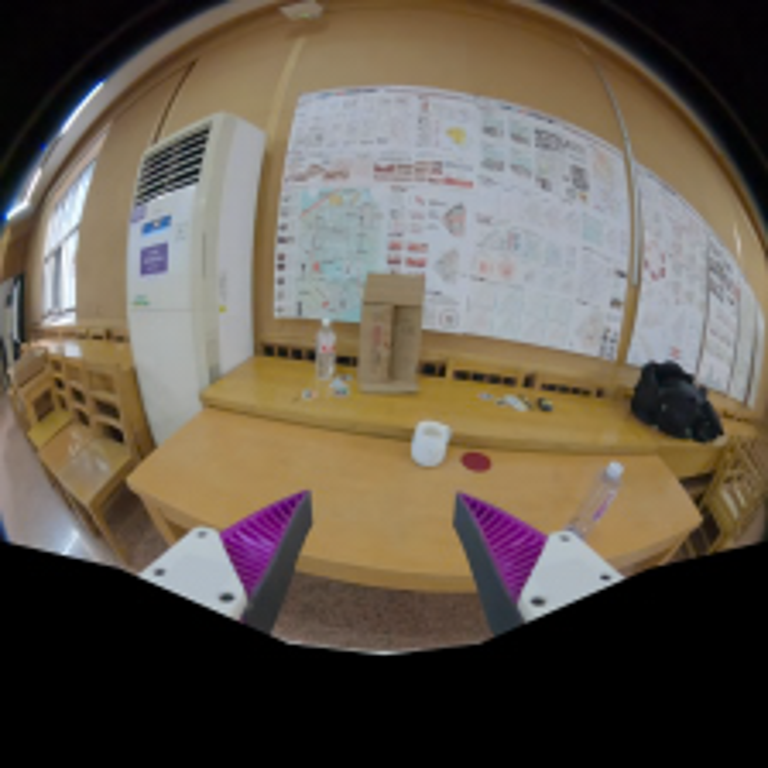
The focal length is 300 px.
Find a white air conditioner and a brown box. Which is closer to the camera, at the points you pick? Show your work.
White air conditioner: at (193, 221), depth ≈ 74.4 cm
Brown box: at (392, 306), depth ≈ 102.4 cm
Compare the depths: 74.4 < 102.4
Closer to the camera: white air conditioner
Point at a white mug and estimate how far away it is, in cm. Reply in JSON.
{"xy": [430, 437], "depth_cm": 73.3}
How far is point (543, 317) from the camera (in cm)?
115.4
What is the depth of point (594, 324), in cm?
112.6
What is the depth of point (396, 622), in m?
0.924
